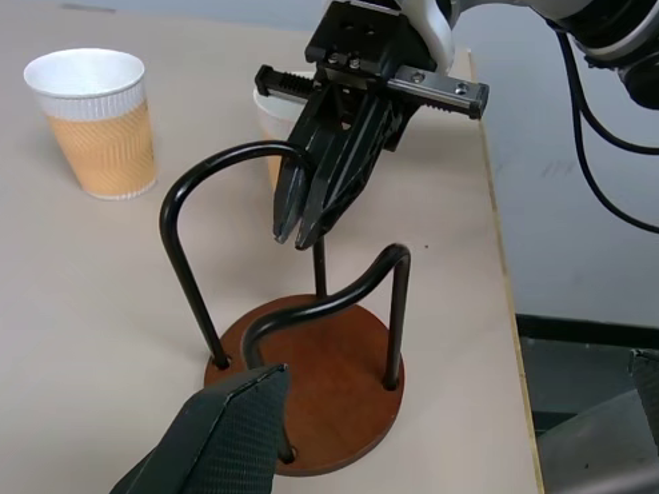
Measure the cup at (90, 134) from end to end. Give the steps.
Real size ≈ 10.0 cm
Endpoints: (81, 48), (98, 196)
Size in pixels = √((98 − 81)² + (196 − 48)²) = 149 px
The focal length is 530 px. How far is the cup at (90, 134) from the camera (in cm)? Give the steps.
Depth = focal length × real size ÷ size in pixels = 530 × 10.0 ÷ 149 = 35.6 cm
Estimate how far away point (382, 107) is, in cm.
23.6
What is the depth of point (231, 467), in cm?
7.6
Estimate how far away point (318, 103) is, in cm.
23.4
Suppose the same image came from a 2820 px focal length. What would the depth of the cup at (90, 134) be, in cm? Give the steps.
Depth = focal length × real size ÷ size in pixels = 2820 × 10.0 ÷ 149 = 189.3 cm
